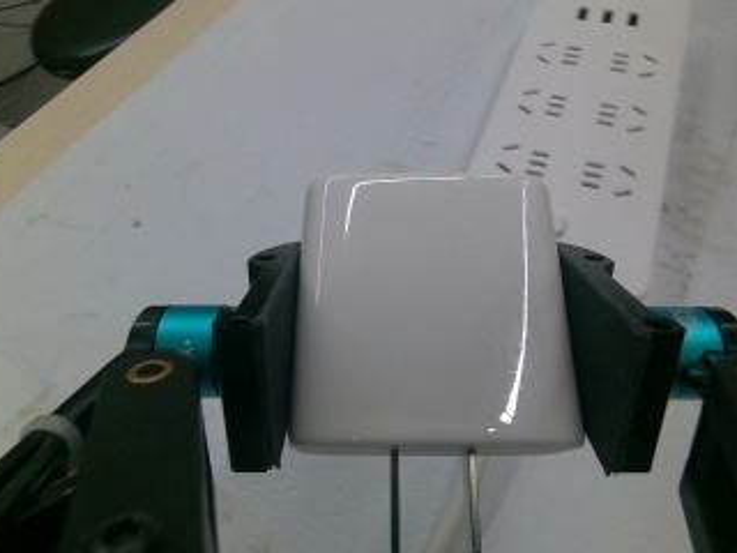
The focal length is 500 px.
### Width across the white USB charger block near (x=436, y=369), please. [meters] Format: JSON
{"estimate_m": 0.047}

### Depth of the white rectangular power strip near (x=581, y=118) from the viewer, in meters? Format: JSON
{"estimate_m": 0.254}

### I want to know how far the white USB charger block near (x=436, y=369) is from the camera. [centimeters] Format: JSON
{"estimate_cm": 8.5}

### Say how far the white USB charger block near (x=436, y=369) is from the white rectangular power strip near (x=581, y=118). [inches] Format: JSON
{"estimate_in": 8.5}

